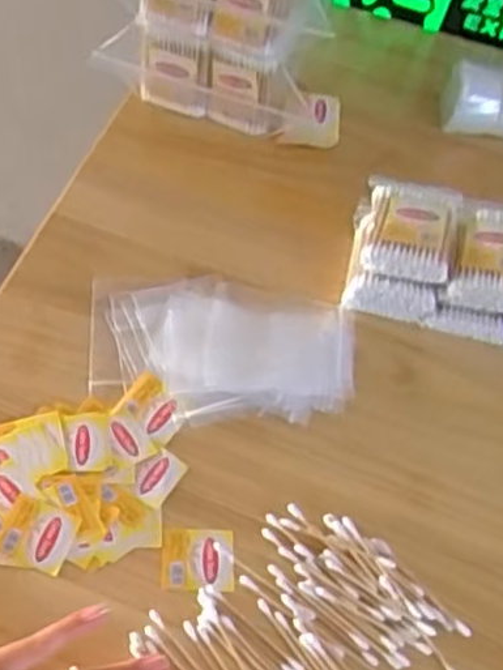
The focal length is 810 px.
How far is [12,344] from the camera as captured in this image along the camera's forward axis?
1.801 feet

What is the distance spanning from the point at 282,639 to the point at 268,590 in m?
0.029

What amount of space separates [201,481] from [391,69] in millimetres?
460

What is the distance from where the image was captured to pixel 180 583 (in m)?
0.465

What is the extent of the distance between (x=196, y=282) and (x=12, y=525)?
0.223m

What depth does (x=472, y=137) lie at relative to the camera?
0.708 m

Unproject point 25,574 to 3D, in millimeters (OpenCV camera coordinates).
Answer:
(-134, 142, 454)

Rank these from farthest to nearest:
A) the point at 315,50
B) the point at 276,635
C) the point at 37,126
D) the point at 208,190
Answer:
1. the point at 37,126
2. the point at 315,50
3. the point at 208,190
4. the point at 276,635

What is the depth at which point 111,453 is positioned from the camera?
0.504 meters

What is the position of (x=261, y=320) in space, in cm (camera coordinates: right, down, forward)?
(0.5, -0.8, 57.9)

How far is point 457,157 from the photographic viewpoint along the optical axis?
2.304 ft

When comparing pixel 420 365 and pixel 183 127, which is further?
pixel 183 127

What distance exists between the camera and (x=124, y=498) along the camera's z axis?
489 mm

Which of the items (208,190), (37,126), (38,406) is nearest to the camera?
(38,406)

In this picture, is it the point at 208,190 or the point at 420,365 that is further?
the point at 208,190

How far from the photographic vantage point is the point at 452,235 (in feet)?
1.951

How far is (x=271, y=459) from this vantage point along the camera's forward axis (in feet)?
1.715

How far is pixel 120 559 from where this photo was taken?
1.534ft

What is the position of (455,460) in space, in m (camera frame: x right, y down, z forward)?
(0.130, 0.084, 0.543)

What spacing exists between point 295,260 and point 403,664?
0.295 metres

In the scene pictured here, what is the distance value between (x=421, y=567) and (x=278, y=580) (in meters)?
0.089

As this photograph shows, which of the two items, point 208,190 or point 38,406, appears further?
point 208,190

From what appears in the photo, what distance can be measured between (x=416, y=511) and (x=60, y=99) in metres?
0.977
